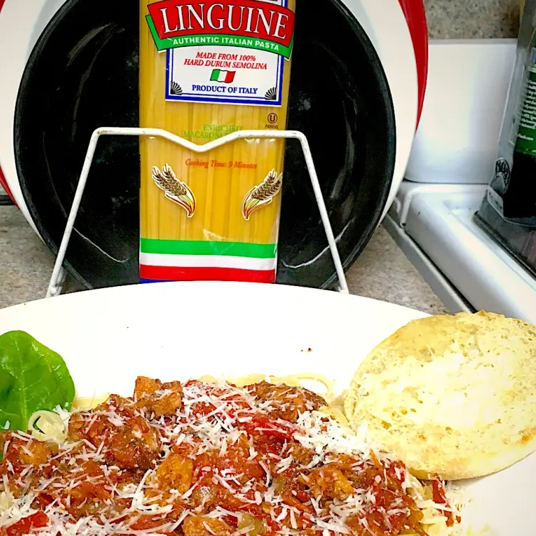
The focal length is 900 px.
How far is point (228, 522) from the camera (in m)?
0.37
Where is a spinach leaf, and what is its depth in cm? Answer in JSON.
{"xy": [18, 380], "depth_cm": 40.3}
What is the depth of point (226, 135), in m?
0.46
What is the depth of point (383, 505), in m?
0.38
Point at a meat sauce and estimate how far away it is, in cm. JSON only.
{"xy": [202, 529], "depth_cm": 36.2}
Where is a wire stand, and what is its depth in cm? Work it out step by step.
Position in the image: (199, 149)
Endpoints: (76, 189), (319, 182)
Apparent span = sqrt((319 - 76)^2 + (189 - 182)^2) = 243 px
Actual span ≈ 12.6 cm
Distance from the camera = focal length * actual span / apparent span = 900 * 12.6 / 243 = 46.7 cm
